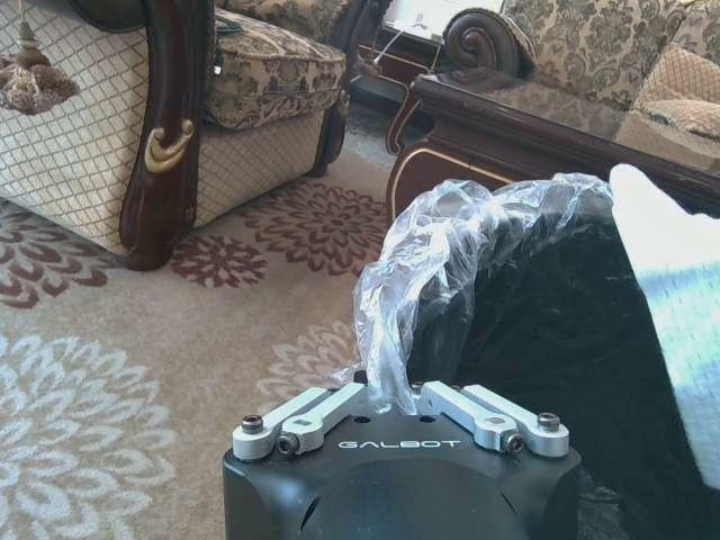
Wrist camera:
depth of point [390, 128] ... 2.05 meters
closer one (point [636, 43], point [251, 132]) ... point [251, 132]
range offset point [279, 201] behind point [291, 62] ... 0.37 meters
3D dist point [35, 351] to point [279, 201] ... 0.79 meters
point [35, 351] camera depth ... 0.69 meters
